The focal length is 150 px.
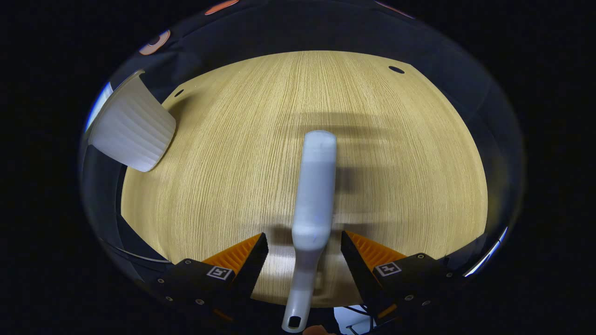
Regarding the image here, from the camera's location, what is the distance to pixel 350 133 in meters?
0.20

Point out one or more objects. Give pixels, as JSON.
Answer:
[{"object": "small broom", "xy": [313, 204]}]

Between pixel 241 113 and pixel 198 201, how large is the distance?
186 millimetres

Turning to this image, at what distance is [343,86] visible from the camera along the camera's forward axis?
239 millimetres

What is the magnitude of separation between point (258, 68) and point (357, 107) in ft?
1.03

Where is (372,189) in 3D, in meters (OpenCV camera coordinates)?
(0.091, 0.025, 0.167)

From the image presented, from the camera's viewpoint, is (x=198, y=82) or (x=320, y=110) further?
(x=198, y=82)

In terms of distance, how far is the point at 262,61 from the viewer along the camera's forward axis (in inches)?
12.98

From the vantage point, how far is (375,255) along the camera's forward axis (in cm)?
8.6

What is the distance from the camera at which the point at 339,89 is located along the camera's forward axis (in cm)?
23.7

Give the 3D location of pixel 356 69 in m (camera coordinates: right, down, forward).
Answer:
(0.141, -0.283, 0.262)

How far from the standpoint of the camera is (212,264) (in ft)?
0.25

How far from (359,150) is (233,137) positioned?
0.636 ft

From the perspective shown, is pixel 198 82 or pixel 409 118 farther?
pixel 198 82

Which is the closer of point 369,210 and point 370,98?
point 369,210

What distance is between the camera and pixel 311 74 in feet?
0.87

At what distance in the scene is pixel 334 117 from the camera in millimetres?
212

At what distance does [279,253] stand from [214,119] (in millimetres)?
287
